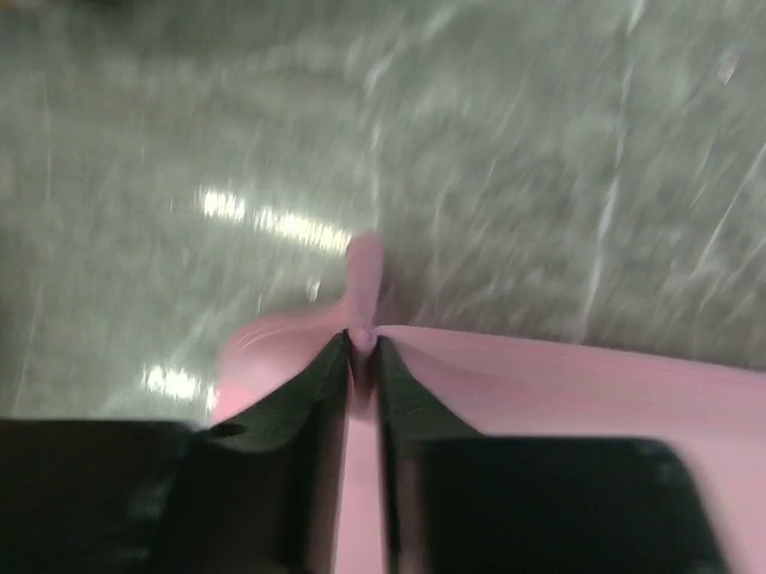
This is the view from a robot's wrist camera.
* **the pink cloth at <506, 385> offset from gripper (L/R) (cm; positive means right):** 7.3
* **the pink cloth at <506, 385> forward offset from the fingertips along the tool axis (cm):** 4.1
